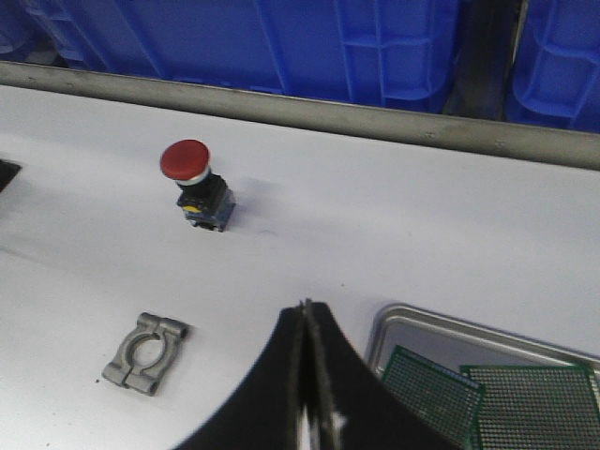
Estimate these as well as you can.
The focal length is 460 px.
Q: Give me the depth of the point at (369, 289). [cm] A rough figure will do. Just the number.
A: 34
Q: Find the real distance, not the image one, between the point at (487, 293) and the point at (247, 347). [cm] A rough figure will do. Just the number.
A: 17
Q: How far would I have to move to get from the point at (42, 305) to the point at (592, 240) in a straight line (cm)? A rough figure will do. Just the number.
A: 43
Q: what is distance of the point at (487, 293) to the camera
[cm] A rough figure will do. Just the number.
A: 33
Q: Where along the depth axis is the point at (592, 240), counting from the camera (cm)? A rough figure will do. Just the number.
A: 34
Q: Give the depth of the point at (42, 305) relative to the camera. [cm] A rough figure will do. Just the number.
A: 38
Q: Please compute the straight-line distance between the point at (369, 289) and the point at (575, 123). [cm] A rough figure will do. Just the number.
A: 20
